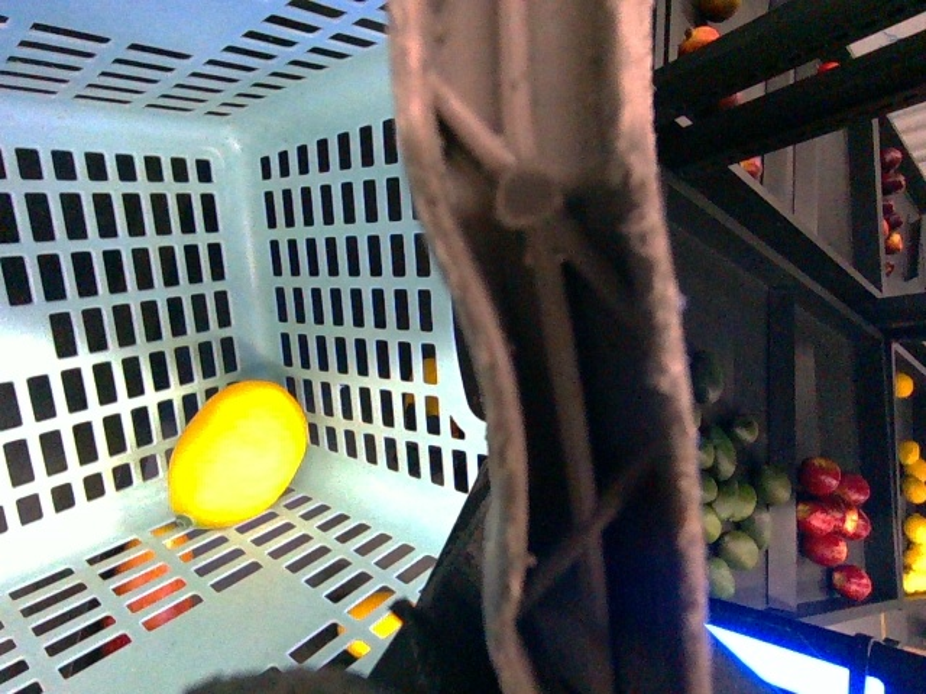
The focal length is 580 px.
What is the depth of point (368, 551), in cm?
28.6
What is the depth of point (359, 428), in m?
0.314
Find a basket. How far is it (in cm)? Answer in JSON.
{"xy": [86, 262], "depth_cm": 27.3}
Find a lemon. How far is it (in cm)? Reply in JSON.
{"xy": [239, 451], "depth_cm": 29.3}
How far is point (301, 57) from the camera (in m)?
0.231
